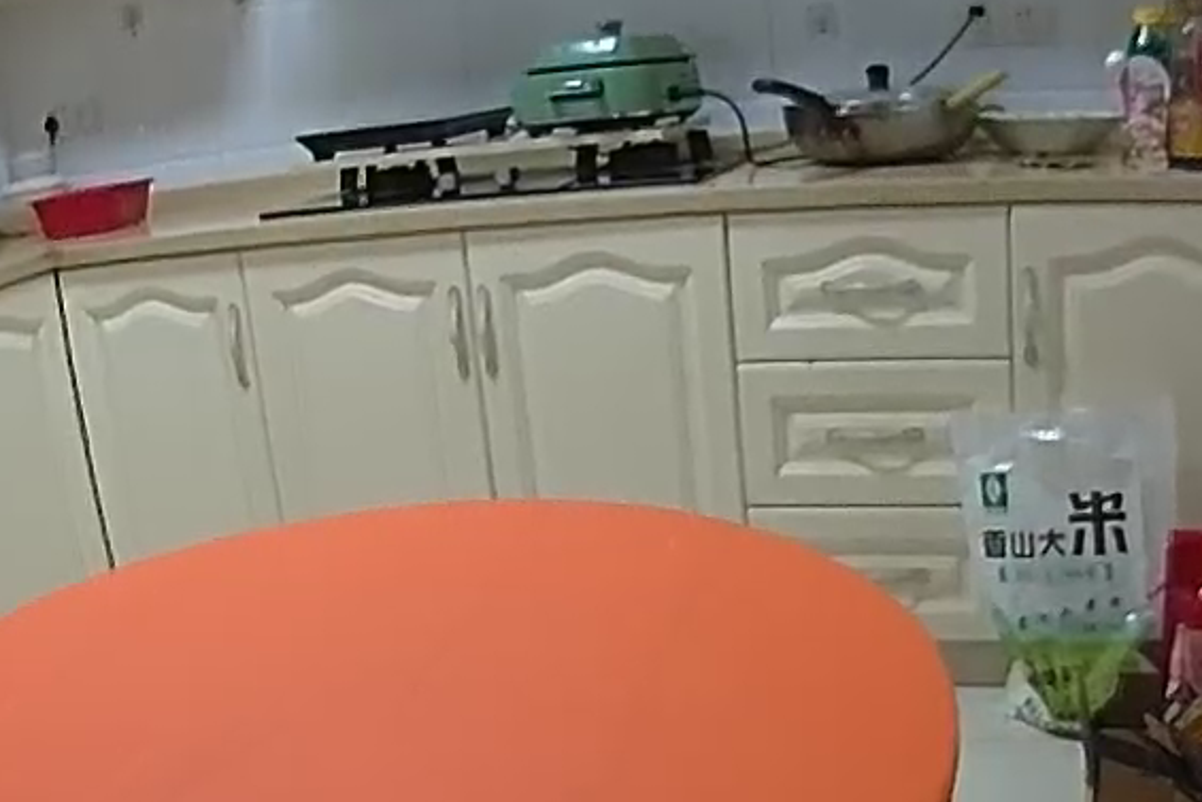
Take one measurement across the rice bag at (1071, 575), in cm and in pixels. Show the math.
Actual span ≈ 45.2 cm
Edges: (1063, 412), (1079, 728)
Span in pixels = √((1079 - 1063)² + (728 - 412)²) = 316 px
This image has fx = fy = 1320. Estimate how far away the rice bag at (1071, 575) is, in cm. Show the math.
Distance = focal length × actual span / span in pixels = 1320 × 45.2 / 316 = 188.8 cm
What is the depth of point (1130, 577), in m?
1.749
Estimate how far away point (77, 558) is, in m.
2.163
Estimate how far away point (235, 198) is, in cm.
226.6
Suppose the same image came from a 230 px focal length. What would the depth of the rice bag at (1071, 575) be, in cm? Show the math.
Distance = focal length × actual span / span in pixels = 230 × 45.2 / 316 = 32.9 cm
